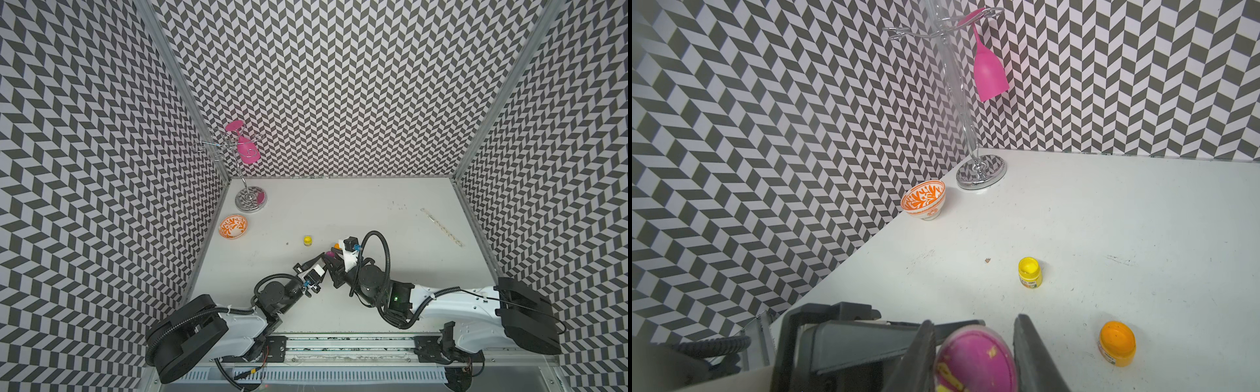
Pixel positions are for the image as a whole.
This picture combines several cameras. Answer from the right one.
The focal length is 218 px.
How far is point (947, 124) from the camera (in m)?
0.738
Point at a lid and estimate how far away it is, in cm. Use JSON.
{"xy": [975, 363], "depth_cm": 8.5}
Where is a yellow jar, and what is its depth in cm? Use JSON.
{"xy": [1030, 274], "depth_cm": 31.7}
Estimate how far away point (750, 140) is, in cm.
40.0
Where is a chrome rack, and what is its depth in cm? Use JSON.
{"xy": [980, 169], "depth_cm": 62.1}
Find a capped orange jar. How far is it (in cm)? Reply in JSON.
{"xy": [1118, 343], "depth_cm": 23.0}
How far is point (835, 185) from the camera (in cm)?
51.6
